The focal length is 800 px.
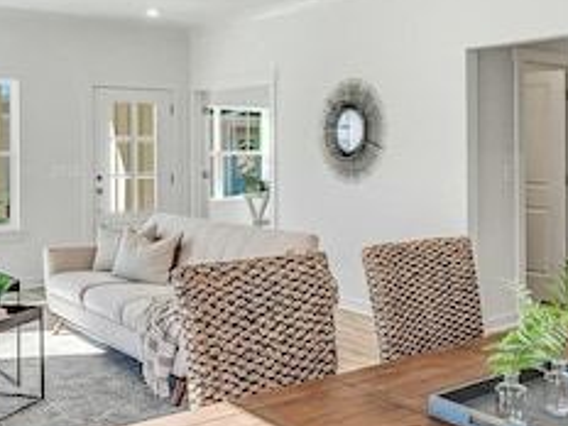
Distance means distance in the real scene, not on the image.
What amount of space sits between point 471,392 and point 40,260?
6.22 metres

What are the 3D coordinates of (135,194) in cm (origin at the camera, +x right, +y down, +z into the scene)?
(-146, -20, 803)

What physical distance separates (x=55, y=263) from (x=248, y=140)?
385 cm

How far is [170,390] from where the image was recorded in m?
4.05

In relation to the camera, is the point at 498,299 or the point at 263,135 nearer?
the point at 498,299

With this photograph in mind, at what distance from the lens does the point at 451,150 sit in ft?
17.6

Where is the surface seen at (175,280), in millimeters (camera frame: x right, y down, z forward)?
(-265, 161, 1995)

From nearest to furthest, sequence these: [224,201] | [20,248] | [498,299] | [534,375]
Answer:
[534,375], [498,299], [20,248], [224,201]

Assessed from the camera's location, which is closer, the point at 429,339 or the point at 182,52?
the point at 429,339

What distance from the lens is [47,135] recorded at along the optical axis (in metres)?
7.44

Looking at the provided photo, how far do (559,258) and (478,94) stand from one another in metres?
1.97

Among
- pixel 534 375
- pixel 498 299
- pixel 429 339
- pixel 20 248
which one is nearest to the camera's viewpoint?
pixel 534 375

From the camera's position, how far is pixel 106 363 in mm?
4774

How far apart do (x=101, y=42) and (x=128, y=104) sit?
0.65 metres

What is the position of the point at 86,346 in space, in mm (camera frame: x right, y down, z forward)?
(-1231, 825, 5166)

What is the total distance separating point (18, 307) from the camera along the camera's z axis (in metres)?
4.32

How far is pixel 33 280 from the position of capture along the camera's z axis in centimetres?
746

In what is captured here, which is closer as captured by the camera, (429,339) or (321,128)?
(429,339)

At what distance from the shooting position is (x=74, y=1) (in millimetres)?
6592

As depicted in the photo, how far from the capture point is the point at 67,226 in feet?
24.8

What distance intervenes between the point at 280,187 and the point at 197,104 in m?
1.74

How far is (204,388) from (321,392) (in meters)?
0.31

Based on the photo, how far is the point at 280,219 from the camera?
703 cm
